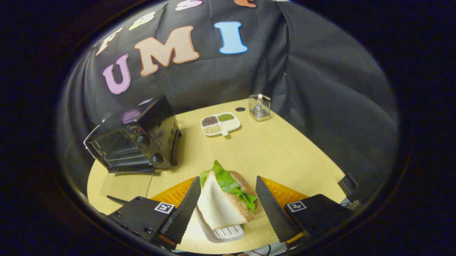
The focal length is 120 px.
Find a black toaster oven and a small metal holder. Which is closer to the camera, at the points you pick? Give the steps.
Black toaster oven: pixel (136, 154), depth ≈ 29.7 cm
Small metal holder: pixel (260, 112), depth ≈ 47.6 cm
Depths: 29.7 < 47.6
Closer to the camera: black toaster oven
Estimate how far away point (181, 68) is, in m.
0.54
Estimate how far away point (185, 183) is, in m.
0.12
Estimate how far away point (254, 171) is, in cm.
28.4
